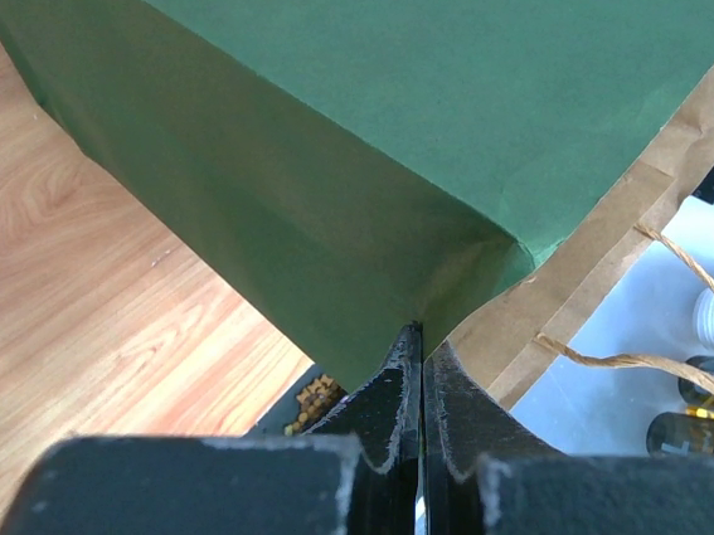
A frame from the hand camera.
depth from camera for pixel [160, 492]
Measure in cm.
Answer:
3.3 cm
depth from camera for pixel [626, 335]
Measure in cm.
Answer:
58.7 cm
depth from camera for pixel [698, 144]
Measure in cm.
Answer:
24.1 cm
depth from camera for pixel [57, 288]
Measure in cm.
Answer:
30.1 cm
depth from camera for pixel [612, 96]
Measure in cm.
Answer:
10.7 cm
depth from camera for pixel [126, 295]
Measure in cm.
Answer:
31.7 cm
